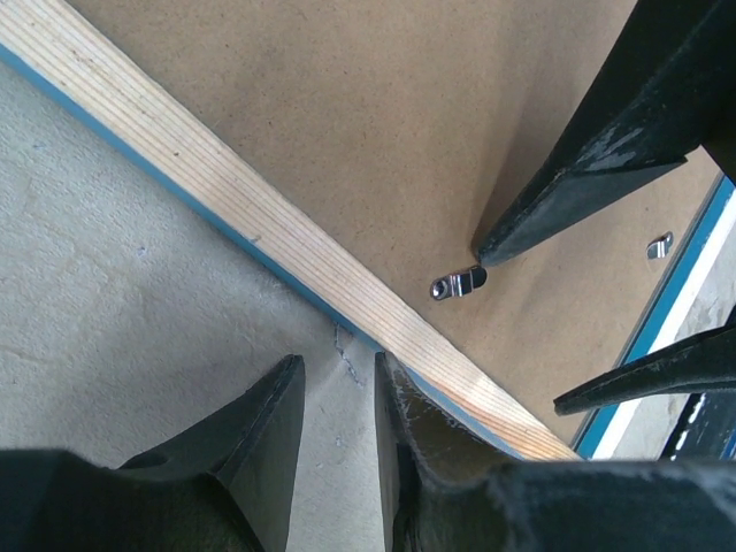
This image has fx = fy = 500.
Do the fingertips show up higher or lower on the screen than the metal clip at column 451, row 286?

lower

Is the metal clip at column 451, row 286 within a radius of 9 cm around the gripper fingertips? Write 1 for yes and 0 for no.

1

